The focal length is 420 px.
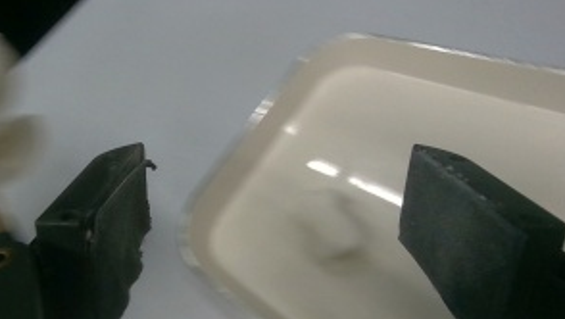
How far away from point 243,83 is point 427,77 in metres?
0.111

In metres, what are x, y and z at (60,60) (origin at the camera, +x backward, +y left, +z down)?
(-0.376, 0.212, -0.095)

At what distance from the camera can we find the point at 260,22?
0.978ft

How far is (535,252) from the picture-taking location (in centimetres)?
7.1

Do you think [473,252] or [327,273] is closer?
[473,252]

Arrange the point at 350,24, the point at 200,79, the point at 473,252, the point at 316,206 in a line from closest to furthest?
the point at 473,252
the point at 316,206
the point at 350,24
the point at 200,79

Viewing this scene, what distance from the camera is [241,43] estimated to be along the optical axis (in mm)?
292

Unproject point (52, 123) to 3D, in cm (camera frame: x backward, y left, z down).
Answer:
(-32.1, 18.7, -2.9)

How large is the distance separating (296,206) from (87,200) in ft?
0.469

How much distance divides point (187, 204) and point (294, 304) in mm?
85

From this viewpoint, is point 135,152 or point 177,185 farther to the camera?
point 177,185

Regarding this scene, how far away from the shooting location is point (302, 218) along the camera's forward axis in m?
0.201

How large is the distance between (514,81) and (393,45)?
0.057m

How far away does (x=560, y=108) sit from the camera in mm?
184

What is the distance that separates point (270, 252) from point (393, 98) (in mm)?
100

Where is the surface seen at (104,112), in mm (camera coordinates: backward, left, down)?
(-305, 136, -36)

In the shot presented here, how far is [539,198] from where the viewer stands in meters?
0.172

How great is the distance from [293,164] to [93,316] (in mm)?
158

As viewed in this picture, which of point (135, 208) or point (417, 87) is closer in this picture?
point (135, 208)

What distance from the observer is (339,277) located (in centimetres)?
18.0

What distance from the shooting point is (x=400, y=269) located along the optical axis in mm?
174

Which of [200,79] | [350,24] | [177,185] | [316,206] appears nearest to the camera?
[316,206]

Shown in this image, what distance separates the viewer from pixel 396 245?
7.08 inches
